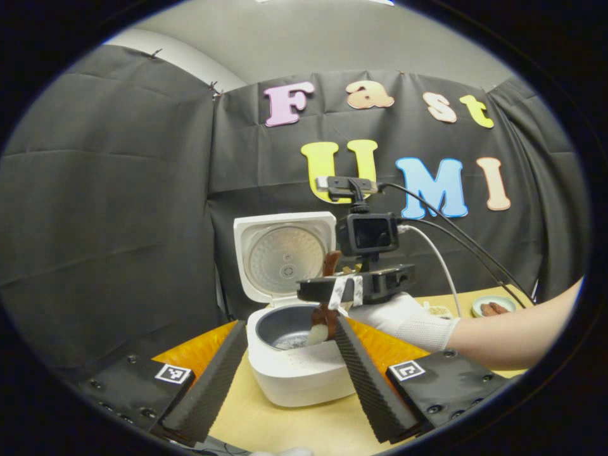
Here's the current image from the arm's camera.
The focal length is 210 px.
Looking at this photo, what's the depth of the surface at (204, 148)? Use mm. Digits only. 913
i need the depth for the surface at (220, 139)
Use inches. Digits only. 37.5
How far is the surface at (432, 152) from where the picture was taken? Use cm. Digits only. 75.9
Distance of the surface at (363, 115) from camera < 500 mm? no
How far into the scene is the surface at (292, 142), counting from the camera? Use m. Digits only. 0.909
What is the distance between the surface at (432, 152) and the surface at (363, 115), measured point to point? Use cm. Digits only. 39.5
